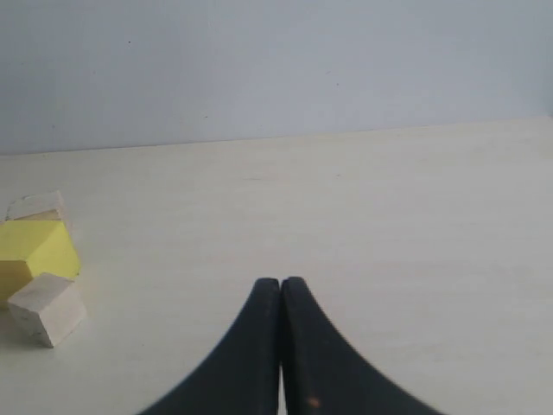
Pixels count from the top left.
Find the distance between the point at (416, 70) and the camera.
Close to 64.6 centimeters.
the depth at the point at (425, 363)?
Somewhere near 32.2 centimeters.
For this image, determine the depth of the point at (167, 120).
Approximately 68.8 centimeters.
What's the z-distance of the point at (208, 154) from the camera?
The depth is 66.5 centimeters.
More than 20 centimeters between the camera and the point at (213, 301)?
Yes
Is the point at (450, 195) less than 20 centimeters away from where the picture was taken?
No
